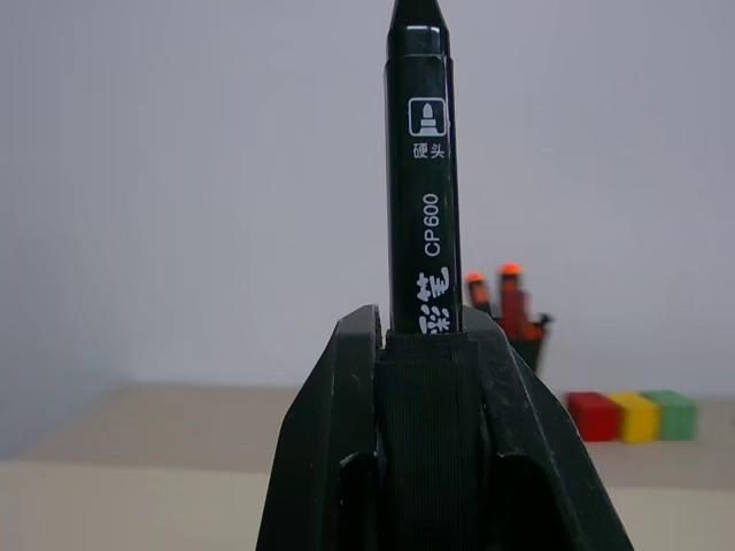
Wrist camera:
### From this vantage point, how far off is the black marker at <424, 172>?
Roughly 3.2 in.

